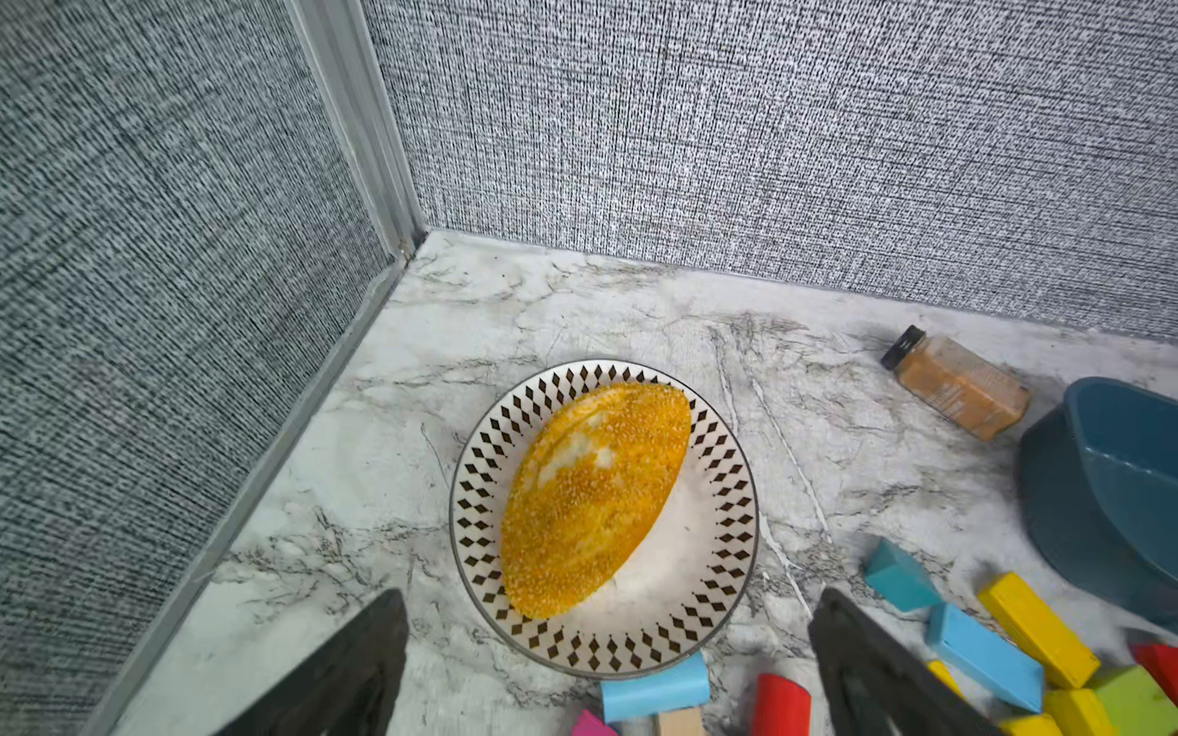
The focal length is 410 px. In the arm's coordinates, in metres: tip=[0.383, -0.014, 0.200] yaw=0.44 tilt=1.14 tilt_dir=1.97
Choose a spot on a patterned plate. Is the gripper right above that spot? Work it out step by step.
Patterned plate: at (471, 509)
Spot straight below the gripper: (575, 671)
Error right in the image ≈ -0.070 m
Error up in the image ≈ 0.082 m
Image right, in the arm's axes = (cos(yaw), sin(yaw)) = (cos(0.44), sin(0.44)) = (0.905, 0.426)
Image up, in the arm's axes = (-sin(yaw), cos(yaw)) = (-0.426, 0.905)
Move = error right * image right + error up * image up = -0.070 * (0.905, 0.426) + 0.082 * (-0.426, 0.905) = (-0.098, 0.044) m
New position = tip + move = (0.383, -0.014) + (-0.098, 0.044) = (0.285, 0.030) m
Distance to move = sqrt((-0.098)^2 + 0.044^2) = 0.107 m
Lined up (within 0.02 m)? 0.107 >= 0.02, so no
